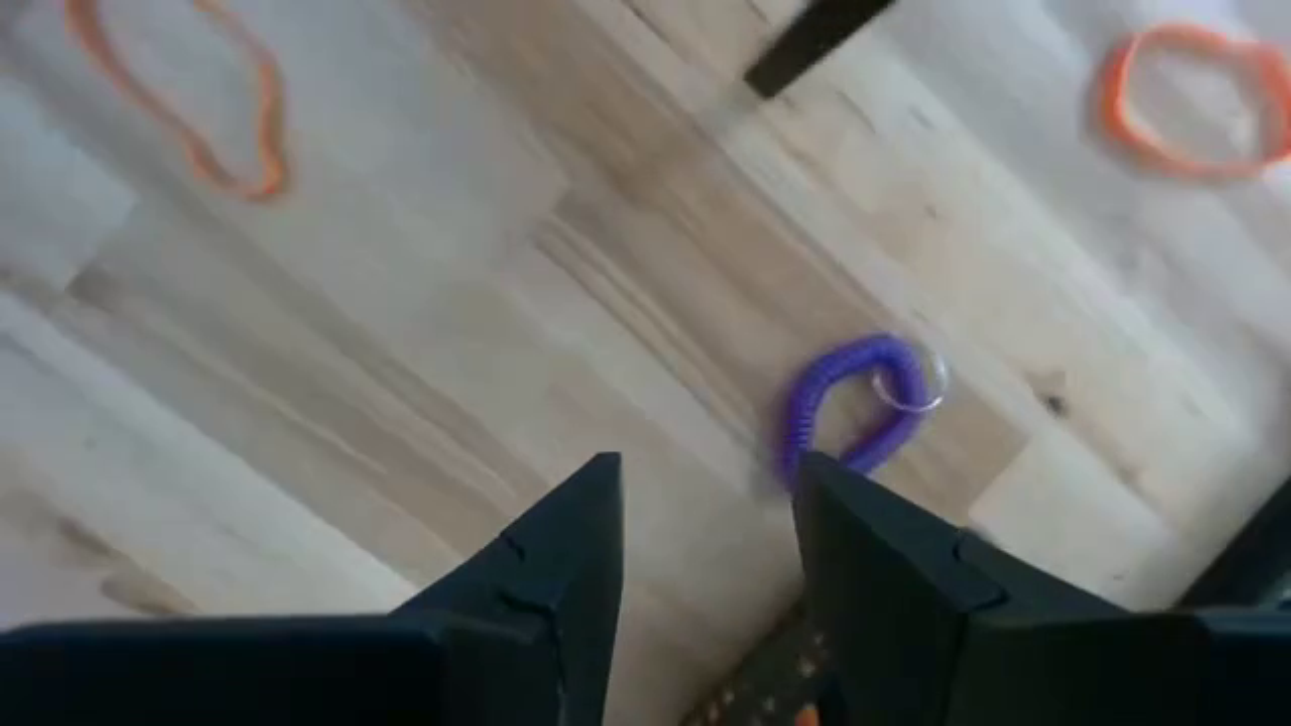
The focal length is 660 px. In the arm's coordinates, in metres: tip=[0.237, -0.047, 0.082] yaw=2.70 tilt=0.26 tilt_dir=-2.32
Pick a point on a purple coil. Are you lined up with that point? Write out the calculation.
Purple coil: pixel (876, 353)
Spot straight below the gripper: (668, 385)
Gap right in the image ≈ 0.067 m
Gap up in the image ≈ 0.011 m
Image right, in the arm's axes = (cos(yaw), sin(yaw)) = (cos(2.70), sin(2.70)) = (-0.904, 0.427)
Image up, in the arm's axes = (-sin(yaw), cos(yaw)) = (-0.427, -0.904)
Move = gap right * image right + gap up * image up = 0.067 * (-0.904, 0.427) + 0.011 * (-0.427, -0.904) = (-0.065, 0.019) m
Target = tip + move = (0.237, -0.047) + (-0.065, 0.019) = (0.172, -0.028) m
Distance to move = sqrt((-0.065)^2 + 0.019^2) = 0.068 m
Lined up (within 0.02 m)? 0.068 >= 0.02, so no
